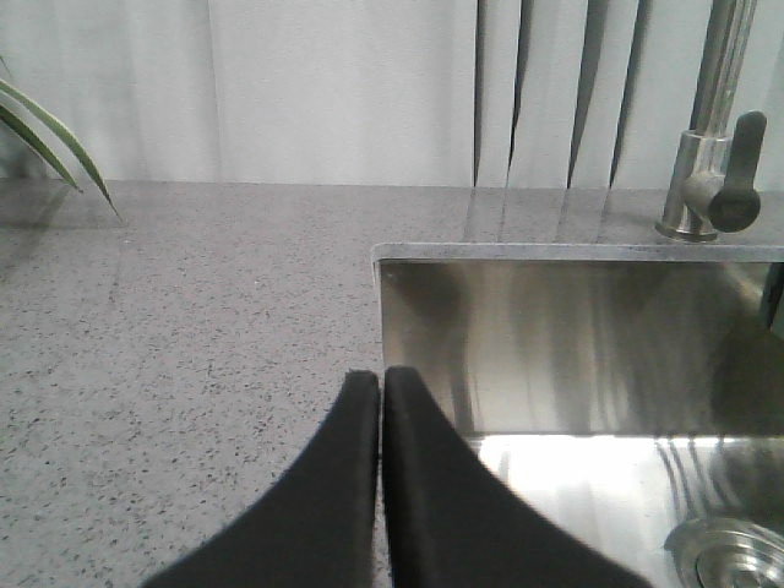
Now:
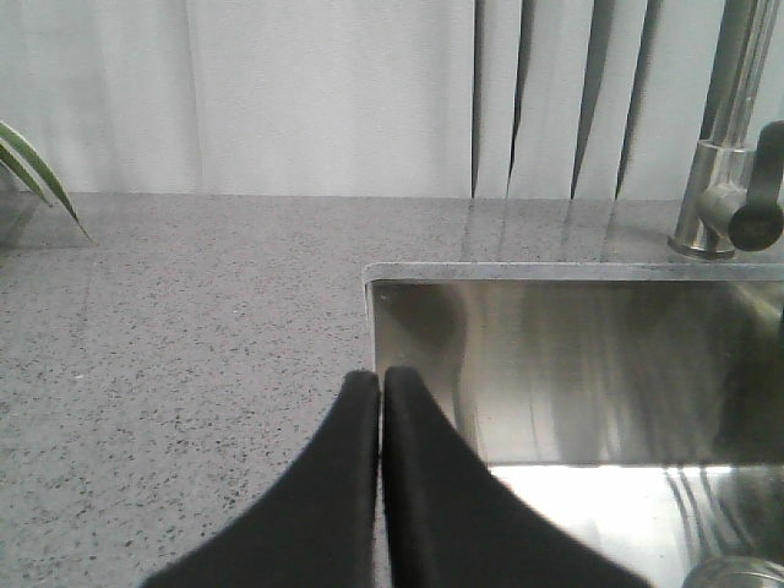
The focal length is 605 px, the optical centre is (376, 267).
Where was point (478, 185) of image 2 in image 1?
[479, 174]
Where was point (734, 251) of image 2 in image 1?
[716, 234]
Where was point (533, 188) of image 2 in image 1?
[532, 177]
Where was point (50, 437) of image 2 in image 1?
[101, 380]
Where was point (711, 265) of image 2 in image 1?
[695, 246]
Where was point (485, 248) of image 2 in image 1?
[485, 230]
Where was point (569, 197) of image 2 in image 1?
[565, 186]
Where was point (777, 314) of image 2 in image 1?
[758, 293]
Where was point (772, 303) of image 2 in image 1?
[753, 282]
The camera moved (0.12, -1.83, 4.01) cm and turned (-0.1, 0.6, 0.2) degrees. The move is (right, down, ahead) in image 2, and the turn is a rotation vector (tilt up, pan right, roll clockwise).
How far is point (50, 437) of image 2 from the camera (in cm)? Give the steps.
In image 1: (101, 380)
Lens distortion: small
Corrected for the turn = (101, 380) rotated by (0.1, -0.6, -0.2) degrees = (94, 380)
Disparity in y = 380 - 437 = -57 px
Pixels from centre = 380 - 267 = 113 px
Depth = (focal length · move down - pixels from centre · move ahead) / disparity = (605 · (-1.83) - 113 · 4.01) / (-57) = (-1107.15 - 453.13) / (-57) = -1560.28 / (-57) = 27.4 cm
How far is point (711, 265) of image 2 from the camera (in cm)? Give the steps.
In image 1: (695, 246)
Lens distortion: small
Corrected for the turn = (695, 246) rotated by (0.1, -0.6, -0.2) degrees = (687, 244)
Disparity in x = 687 - 711 = -24 px
Pixels from centre = 687 - 376 = 311 px
Depth = (focal length · move right - pixels from centre · move ahead) / disparity = (605 · 0.12 - 311 · 4.01) / (-24) = (72.6 - 1247.11) / (-24) = -1174.51 / (-24) = 48.9 cm
